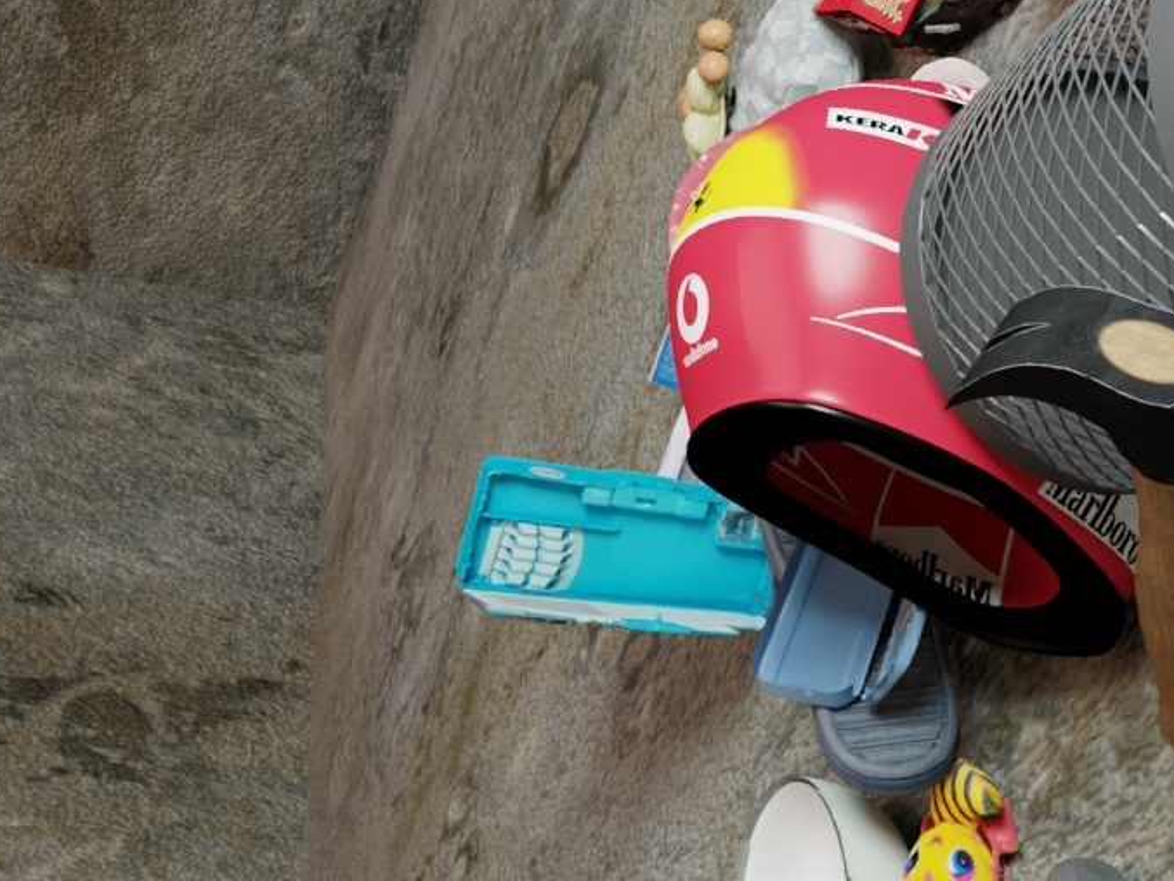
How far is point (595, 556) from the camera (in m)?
1.032
